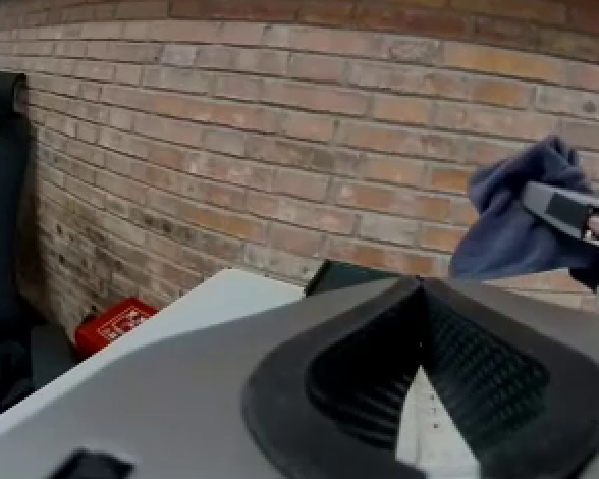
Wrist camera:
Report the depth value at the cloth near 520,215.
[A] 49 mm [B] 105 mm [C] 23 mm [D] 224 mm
D
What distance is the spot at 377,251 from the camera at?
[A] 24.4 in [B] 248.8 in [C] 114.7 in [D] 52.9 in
A
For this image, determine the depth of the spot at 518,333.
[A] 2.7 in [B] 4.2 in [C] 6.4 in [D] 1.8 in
A
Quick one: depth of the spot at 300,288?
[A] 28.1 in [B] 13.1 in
A
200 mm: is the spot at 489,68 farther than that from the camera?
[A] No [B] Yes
B
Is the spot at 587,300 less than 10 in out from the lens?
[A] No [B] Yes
A
